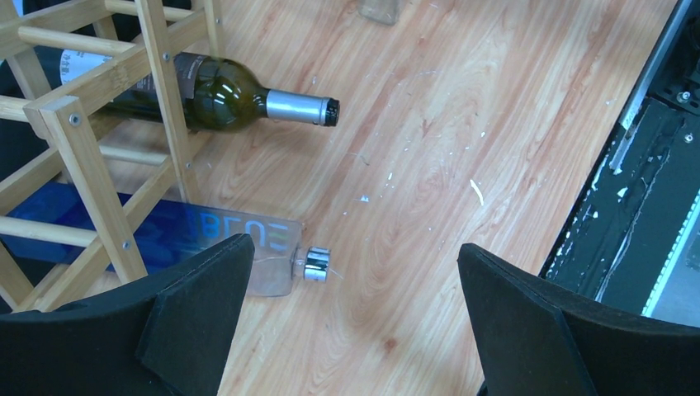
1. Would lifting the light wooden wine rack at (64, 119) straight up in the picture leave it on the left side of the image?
Yes.
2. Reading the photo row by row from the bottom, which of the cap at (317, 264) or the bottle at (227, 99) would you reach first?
The cap.
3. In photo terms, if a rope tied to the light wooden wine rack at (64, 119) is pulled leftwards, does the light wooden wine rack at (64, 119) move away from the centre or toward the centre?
Away from the centre.
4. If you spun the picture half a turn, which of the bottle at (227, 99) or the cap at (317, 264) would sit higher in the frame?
The cap.
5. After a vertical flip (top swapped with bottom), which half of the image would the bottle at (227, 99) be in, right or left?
Left.
